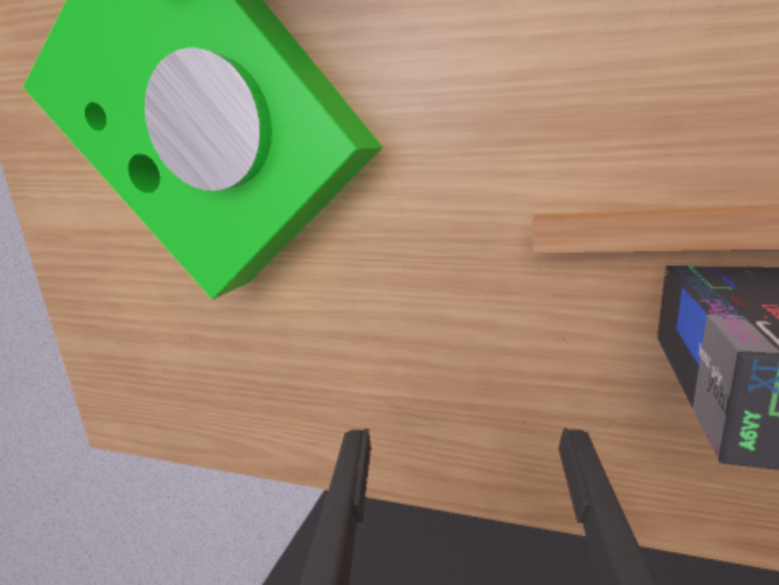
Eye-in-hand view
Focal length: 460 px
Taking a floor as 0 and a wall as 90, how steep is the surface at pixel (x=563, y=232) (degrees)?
0
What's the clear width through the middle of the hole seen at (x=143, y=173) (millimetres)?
16
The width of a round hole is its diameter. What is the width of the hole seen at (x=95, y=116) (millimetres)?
11
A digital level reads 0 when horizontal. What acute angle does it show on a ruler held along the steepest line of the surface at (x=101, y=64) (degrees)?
0
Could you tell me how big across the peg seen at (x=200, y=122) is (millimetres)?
48
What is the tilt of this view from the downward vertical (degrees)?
27
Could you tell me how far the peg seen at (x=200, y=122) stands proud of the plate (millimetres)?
8
